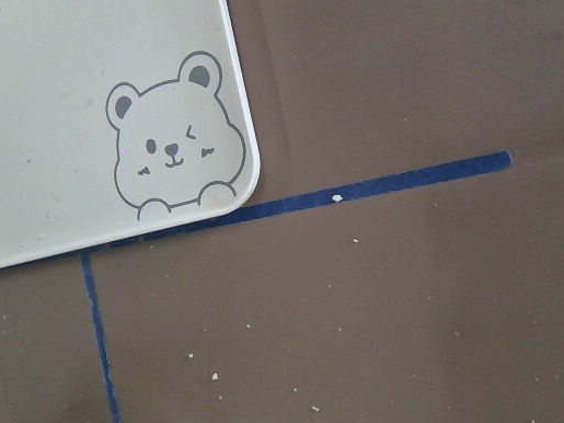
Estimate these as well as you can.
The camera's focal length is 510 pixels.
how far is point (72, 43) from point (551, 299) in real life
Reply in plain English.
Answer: Point (551, 299) and point (72, 43) sit about 37.8 cm from each other.
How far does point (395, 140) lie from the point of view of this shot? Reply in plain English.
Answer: Along the camera's viewing axis, point (395, 140) is 29.1 cm out.
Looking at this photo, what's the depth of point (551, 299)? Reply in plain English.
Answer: In camera coordinates, point (551, 299) has a depth of 25.9 cm.
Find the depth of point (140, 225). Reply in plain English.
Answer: The range from the camera to point (140, 225) is 38.2 cm.
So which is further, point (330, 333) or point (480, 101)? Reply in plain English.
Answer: Checking point (330, 333) against point (480, 101), the farther from the camera turns out to be point (330, 333).
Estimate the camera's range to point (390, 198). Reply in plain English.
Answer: Measured from the camera, point (390, 198) is 29.5 cm away.
